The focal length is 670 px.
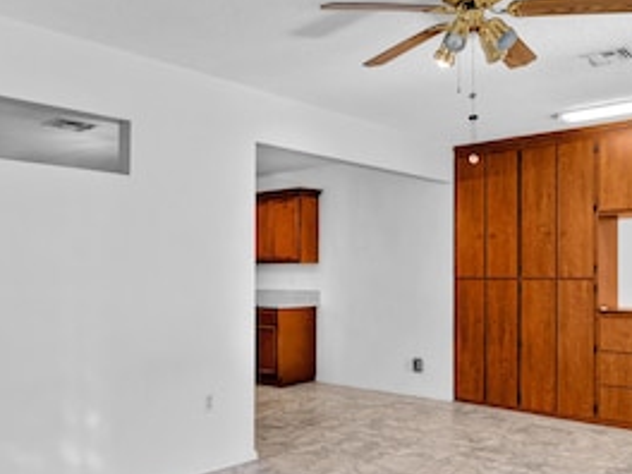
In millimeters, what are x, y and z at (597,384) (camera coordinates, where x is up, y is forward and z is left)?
(-1284, 5710, -2426)

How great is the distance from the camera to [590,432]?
544 centimetres

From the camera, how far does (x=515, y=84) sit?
4.63 metres

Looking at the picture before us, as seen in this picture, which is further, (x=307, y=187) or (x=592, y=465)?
(x=307, y=187)

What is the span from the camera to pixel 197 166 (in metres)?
4.41

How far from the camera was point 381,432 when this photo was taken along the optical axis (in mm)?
5480

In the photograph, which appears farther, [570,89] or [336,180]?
[336,180]

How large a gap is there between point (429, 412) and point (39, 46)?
14.7 ft

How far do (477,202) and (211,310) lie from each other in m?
3.29

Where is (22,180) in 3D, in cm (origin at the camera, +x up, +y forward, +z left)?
(28, 354, 153)

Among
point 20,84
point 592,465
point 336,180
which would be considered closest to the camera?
point 20,84

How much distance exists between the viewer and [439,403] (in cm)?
665

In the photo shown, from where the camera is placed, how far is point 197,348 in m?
4.35

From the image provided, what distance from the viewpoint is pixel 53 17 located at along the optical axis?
3542 mm

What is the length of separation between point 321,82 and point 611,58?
5.97ft

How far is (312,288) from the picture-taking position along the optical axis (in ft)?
26.9

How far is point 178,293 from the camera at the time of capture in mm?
4253

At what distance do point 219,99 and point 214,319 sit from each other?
1.47 metres

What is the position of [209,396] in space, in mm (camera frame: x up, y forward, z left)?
(-1070, 4413, 711)

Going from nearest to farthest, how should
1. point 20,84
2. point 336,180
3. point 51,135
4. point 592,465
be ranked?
1. point 20,84
2. point 592,465
3. point 51,135
4. point 336,180

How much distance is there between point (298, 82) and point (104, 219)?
1.63 metres

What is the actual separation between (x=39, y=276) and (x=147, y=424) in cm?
113

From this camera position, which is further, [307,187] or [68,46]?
[307,187]
